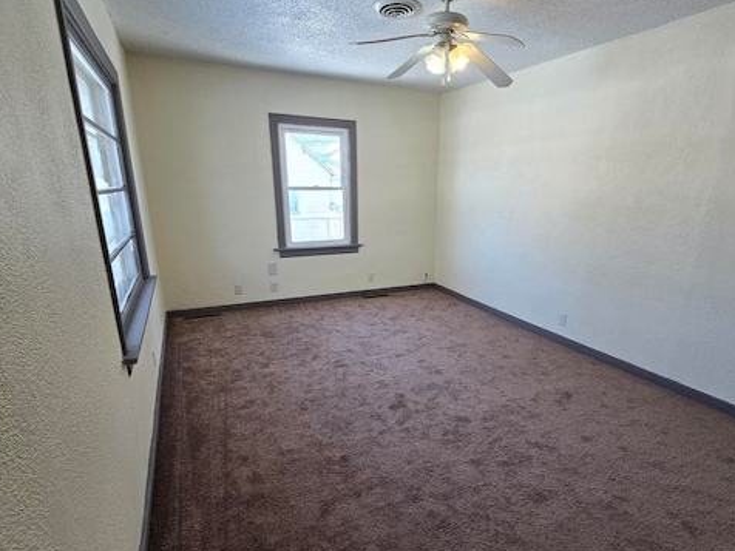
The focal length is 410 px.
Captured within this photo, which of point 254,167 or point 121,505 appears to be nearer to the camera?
point 121,505

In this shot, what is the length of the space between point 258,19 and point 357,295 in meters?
2.99

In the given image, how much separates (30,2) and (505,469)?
246cm

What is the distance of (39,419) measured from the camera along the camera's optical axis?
81cm

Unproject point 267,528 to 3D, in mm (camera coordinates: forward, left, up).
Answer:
(1676, 410, -1064)

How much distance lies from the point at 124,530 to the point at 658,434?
8.72ft

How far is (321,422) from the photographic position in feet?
8.07

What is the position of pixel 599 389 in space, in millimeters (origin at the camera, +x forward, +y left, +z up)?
(2791, -1670, -825)

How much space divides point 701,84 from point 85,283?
3.42 meters

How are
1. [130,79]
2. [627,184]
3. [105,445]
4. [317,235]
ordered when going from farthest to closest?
1. [317,235]
2. [130,79]
3. [627,184]
4. [105,445]

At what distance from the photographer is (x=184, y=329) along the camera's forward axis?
159 inches

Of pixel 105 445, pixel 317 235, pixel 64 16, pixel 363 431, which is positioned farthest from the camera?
pixel 317 235

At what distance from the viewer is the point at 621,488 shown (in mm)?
1829

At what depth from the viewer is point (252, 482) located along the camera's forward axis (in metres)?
1.96

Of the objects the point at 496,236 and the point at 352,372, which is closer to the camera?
the point at 352,372

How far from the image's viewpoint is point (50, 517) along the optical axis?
78 cm

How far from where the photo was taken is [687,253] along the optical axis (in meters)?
2.66

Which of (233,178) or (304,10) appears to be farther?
(233,178)

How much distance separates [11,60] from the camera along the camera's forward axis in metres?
1.01

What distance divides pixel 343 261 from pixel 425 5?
2.89m

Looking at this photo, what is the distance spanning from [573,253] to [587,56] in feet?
5.06

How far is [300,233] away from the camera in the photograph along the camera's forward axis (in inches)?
190

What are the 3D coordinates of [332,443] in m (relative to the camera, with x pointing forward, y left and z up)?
(2.24, 0.18, -0.94)
